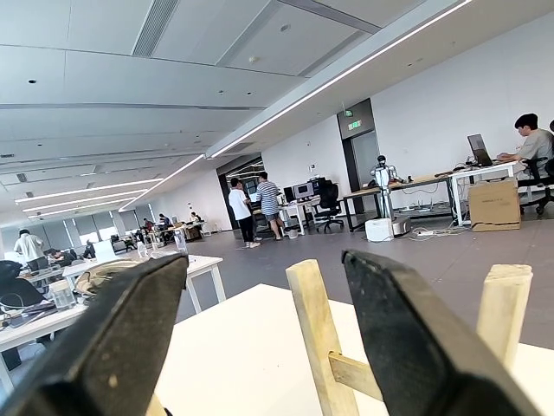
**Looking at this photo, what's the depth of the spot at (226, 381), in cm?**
Looks like 44.6 cm.

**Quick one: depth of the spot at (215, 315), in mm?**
I'd estimate 718 mm.

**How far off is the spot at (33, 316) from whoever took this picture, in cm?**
It's roughly 112.5 cm from the lens.

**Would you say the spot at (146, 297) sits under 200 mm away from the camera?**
yes

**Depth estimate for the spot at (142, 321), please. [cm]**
It's about 6.8 cm away.

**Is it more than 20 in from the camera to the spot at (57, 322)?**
yes

